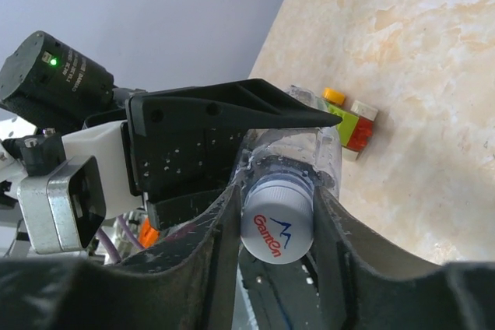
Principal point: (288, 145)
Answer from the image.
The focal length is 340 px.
Prompt: Please provide the x, y, z coordinates, in cm, of the bottle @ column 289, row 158 in a frame centered at the closed fingertips of the gripper and aligned with the camera (x right, y down, z forward).
Response: (0.4, -1.4, 1.9)

